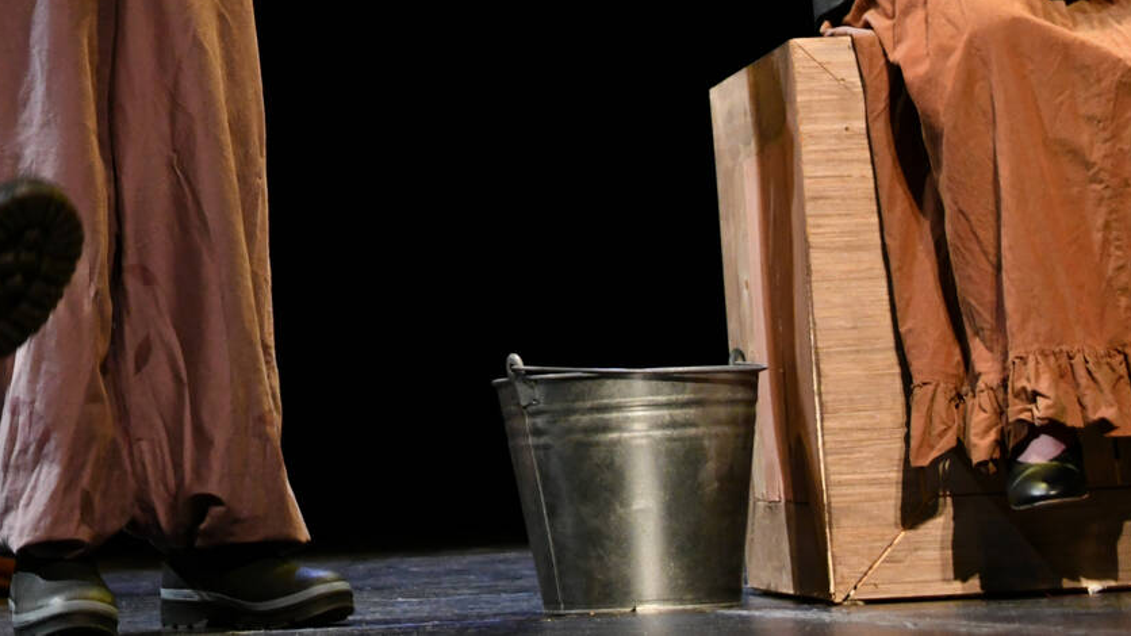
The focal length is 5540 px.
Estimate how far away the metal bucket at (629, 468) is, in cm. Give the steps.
Endpoints: (500, 409), (756, 409)
Physical span ≈ 26.7 cm
Apparent span = 756 − 500 = 256 px
Depth = focal length × physical span / apparent span = 5540 × 26.7 / 256 = 577.8 cm
